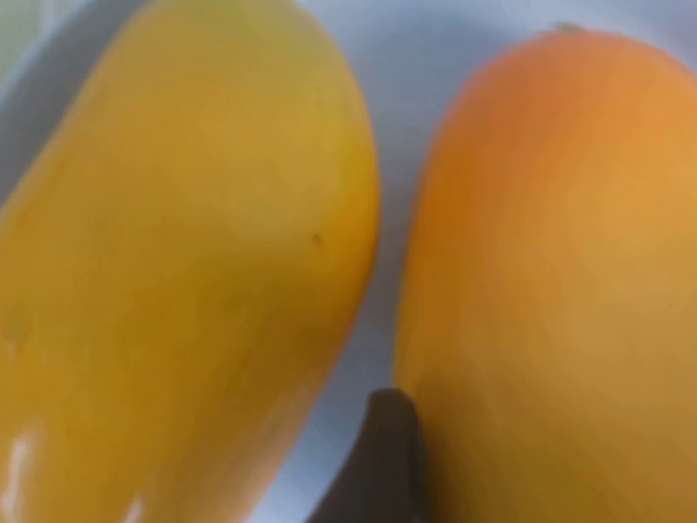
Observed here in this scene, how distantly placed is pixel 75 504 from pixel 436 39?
118mm

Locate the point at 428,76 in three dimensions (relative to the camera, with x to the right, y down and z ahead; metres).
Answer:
(0.017, -0.039, 0.183)

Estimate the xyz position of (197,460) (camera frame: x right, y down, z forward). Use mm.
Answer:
(-22, 29, 122)

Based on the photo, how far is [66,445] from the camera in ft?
0.376

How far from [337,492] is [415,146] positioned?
0.348ft

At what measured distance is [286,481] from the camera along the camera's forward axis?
0.188 m

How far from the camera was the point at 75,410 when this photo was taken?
4.52 inches

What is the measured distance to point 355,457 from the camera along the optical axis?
0.324 ft

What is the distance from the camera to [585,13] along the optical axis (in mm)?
179

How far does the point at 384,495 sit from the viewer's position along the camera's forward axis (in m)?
0.090

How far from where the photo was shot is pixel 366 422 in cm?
10.8

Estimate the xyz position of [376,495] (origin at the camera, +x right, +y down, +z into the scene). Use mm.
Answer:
(3, 25, 90)

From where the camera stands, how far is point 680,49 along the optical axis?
17.6cm

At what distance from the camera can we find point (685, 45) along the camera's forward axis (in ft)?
0.576
